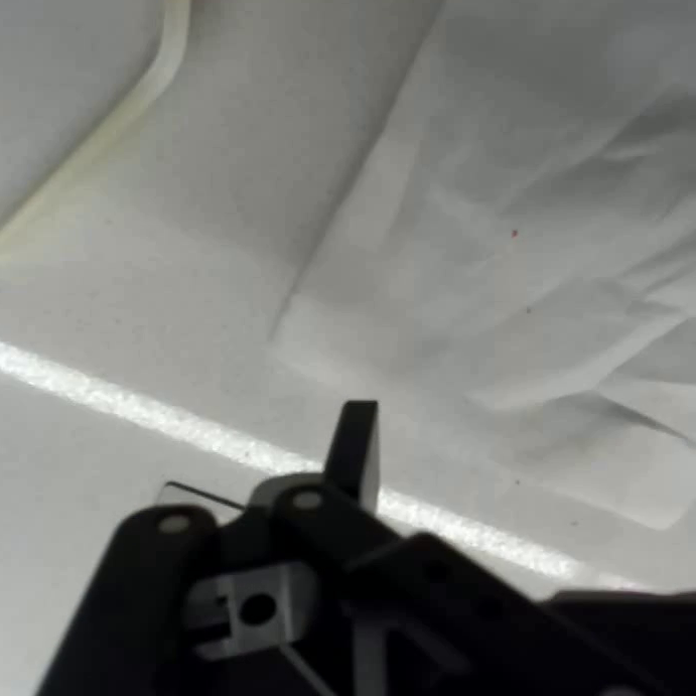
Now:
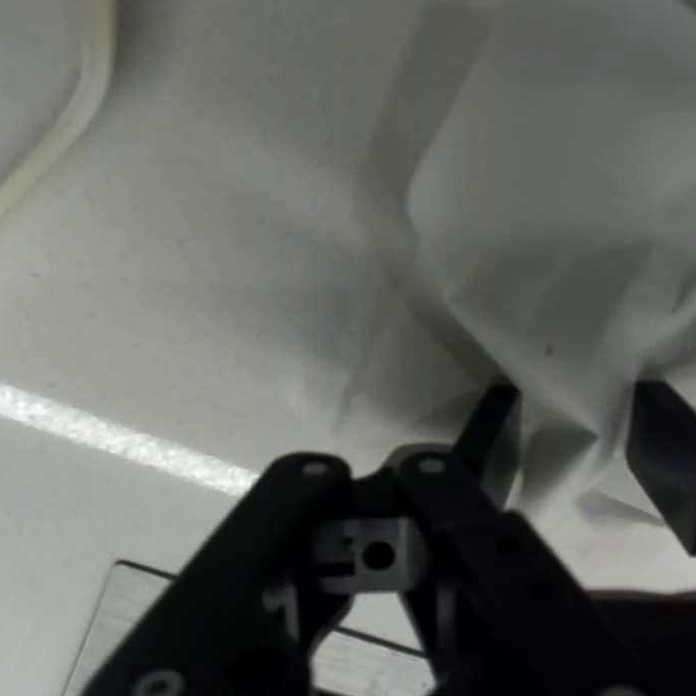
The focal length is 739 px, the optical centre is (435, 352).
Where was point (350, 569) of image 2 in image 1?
on the gripper
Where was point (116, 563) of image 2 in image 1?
[167, 484]
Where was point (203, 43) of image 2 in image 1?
[266, 20]
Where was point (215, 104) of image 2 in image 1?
[274, 74]
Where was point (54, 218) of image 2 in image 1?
[129, 171]
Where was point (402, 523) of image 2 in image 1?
on the gripper
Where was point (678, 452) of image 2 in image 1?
on the gripper
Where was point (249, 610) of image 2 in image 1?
on the gripper
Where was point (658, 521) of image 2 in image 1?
moved
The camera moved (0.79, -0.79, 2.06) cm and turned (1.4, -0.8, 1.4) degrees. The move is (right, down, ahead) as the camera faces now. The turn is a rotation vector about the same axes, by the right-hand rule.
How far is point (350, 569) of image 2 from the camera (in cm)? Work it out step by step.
Same point in image 1: it moves with the camera, so can't triangulate
Estimated depth ≈ 9.8 cm
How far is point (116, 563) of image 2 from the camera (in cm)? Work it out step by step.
Same point in image 1: (167, 484)
Lens distortion: small
Without the rotation = (167, 484) rotated by (-1.4, 0.8, -1.4) degrees = (181, 508)
Disparity in x = 181 - 116 = 65 px
Pixels from centre = 181 - 435 = -254 px
Depth = (focal length * move right - pixels from centre * move ahead) / disparity = (739 * 0.79 - (-254) * 2.06) / 65 = (583.81 - (-523.24)) / 65 = 1107.05 / 65 = 17.0 cm
